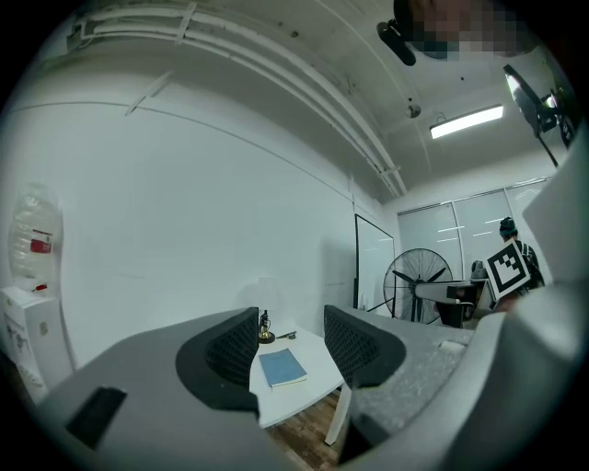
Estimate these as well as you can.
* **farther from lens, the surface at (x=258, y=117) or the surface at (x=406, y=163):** the surface at (x=406, y=163)
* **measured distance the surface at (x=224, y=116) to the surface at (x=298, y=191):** 97cm
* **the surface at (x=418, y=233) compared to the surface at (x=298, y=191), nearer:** the surface at (x=298, y=191)
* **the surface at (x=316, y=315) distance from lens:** 113cm
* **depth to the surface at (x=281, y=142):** 126cm
